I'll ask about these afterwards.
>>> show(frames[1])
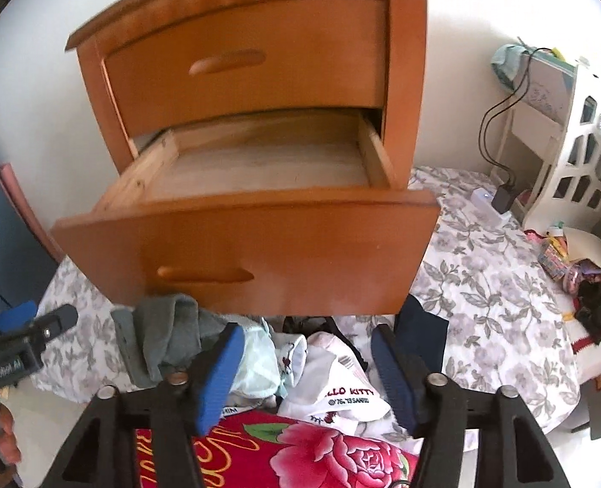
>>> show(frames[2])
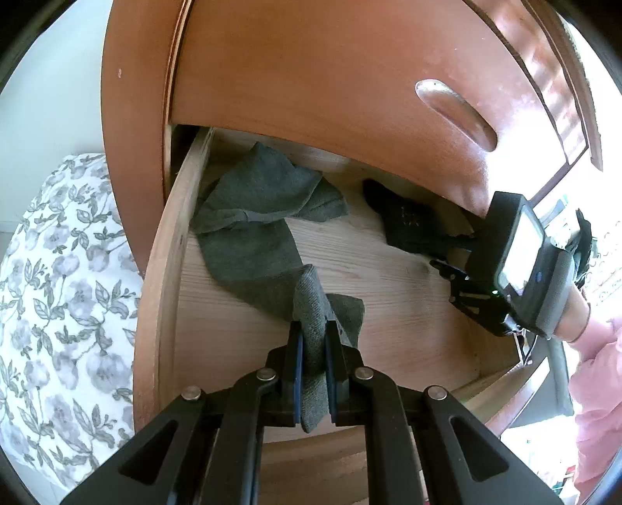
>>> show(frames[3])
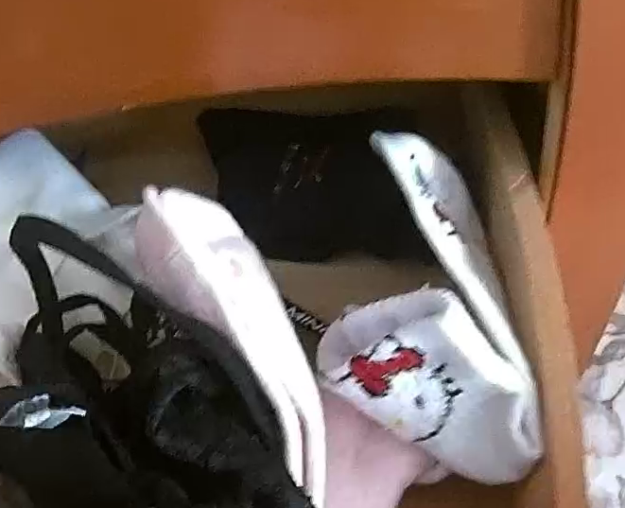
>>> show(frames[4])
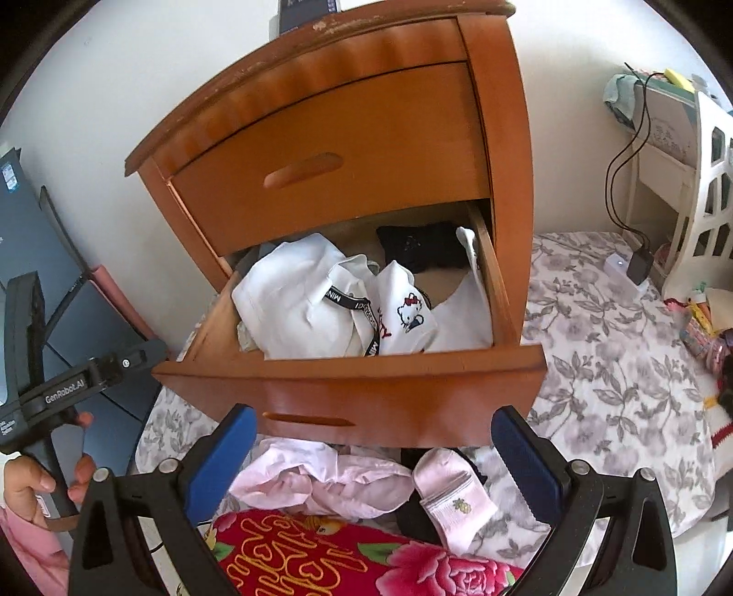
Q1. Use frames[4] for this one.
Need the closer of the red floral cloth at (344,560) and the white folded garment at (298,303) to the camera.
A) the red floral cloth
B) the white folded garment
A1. A) the red floral cloth

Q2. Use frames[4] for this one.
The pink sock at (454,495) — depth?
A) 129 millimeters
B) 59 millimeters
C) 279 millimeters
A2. C) 279 millimeters

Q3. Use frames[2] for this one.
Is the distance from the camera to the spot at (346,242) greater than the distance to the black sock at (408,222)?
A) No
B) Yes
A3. A) No

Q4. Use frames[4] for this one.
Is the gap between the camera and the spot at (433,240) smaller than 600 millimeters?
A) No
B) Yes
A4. B) Yes

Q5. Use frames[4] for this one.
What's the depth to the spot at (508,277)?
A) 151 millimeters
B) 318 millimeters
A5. B) 318 millimeters

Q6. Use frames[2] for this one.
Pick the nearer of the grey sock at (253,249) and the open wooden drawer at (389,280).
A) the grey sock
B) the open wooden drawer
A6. A) the grey sock

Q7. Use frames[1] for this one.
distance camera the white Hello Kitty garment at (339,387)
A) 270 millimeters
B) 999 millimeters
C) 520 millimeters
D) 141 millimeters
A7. A) 270 millimeters

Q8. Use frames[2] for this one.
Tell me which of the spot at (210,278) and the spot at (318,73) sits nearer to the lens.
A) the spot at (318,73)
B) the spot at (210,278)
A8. A) the spot at (318,73)

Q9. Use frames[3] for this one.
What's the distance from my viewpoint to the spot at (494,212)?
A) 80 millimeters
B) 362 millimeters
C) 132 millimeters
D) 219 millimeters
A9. D) 219 millimeters

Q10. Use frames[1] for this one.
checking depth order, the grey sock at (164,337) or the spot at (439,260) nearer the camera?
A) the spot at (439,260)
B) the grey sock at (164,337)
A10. B) the grey sock at (164,337)

